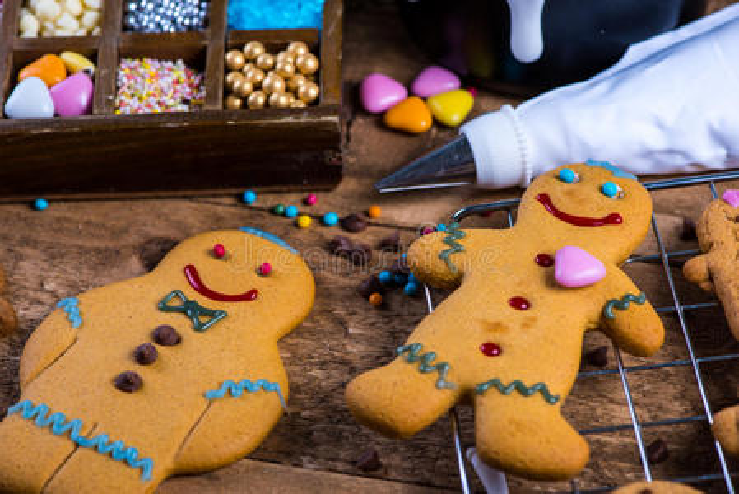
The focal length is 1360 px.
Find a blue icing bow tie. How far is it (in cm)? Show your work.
Position in the image: (191, 310)
Opposite edges: (162, 300), (219, 320)
Size in pixels = √((219 − 162)² + (320 − 300)²) = 60 px
Real size ≈ 1.9 cm
Depth = focal length × real size / size in pixels = 1360 × 1.9 / 60 = 43.1 cm
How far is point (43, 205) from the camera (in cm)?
48.0
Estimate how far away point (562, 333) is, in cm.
40.7
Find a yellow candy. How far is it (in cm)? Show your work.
Position in the image: (451, 106)
Opposite edges: (432, 111), (473, 101)
Size in pixels = √((473 − 432)² + (111 − 101)²) = 42 px
Real size ≈ 1.6 cm
Depth = focal length × real size / size in pixels = 1360 × 1.6 / 42 = 51.8 cm
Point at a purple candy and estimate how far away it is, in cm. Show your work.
Position in the image: (381, 93)
Opposite edges: (359, 93), (407, 91)
Size in pixels = √((407 − 359)² + (93 − 91)²) = 48 px
Real size ≈ 1.8 cm
Depth = focal length × real size / size in pixels = 1360 × 1.8 / 48 = 51.0 cm
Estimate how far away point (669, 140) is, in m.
0.471
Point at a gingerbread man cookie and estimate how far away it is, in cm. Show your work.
Position in the image: (520, 320)
Opposite edges: (409, 435), (632, 178)
Size in pixels = √((632 − 409)² + (435 − 178)²) = 340 px
Real size ≈ 10.3 cm
Depth = focal length × real size / size in pixels = 1360 × 10.3 / 340 = 41.2 cm
